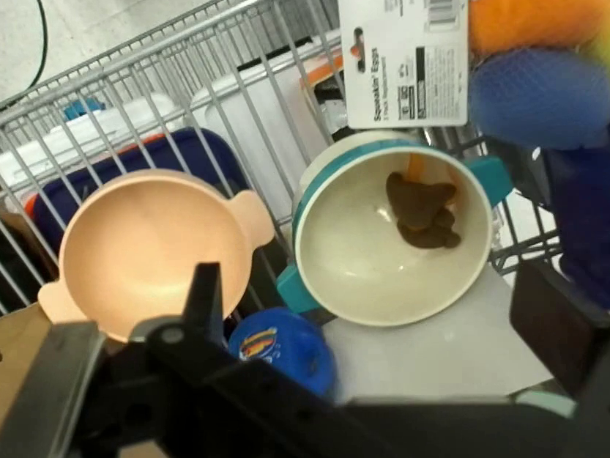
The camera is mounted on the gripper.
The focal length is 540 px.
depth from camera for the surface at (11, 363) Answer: approximately 29.5 cm
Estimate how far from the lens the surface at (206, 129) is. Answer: approximately 77.2 cm
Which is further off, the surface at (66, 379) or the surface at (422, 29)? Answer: the surface at (422, 29)
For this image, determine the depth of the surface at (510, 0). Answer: approximately 29.7 cm
